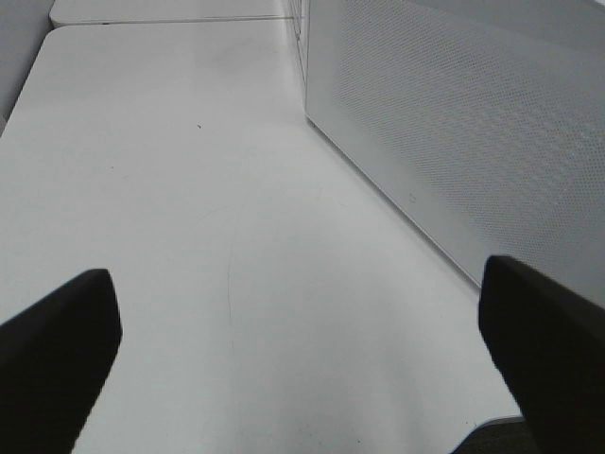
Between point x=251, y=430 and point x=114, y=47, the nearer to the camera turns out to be point x=251, y=430.
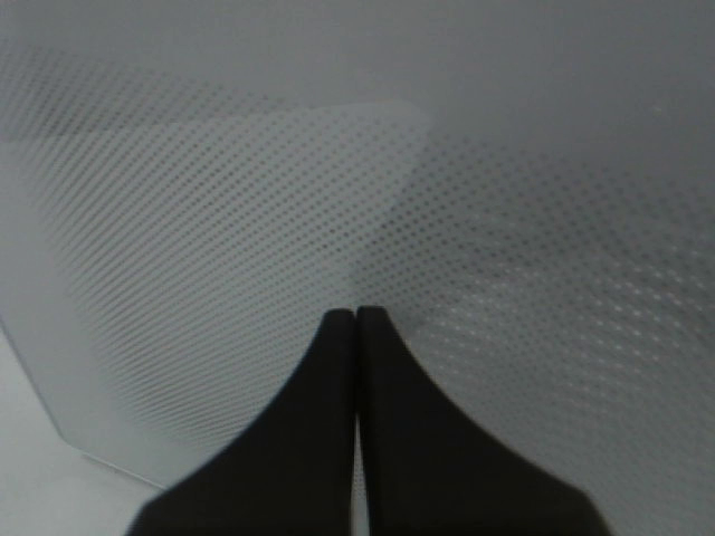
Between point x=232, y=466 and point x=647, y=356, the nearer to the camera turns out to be point x=232, y=466.
